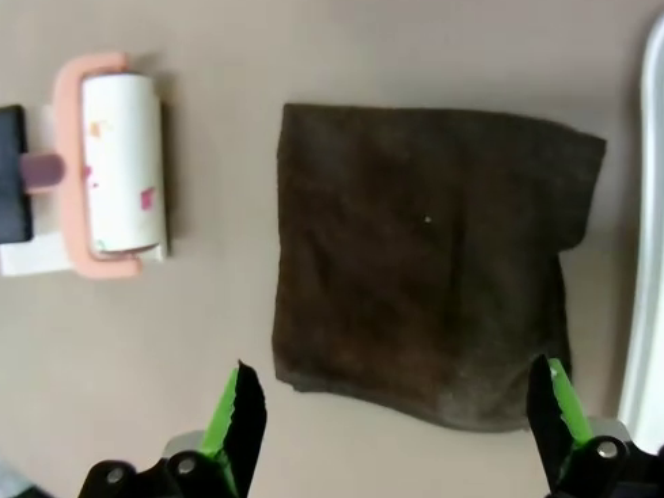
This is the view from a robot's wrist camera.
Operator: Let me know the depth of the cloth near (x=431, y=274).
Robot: That's 246 millimeters.
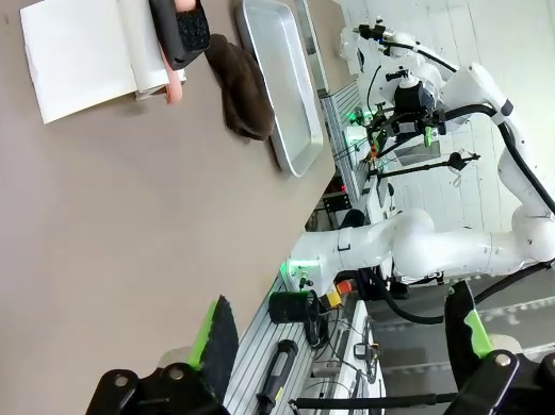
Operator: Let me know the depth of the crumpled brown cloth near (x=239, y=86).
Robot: That's 571 millimeters.
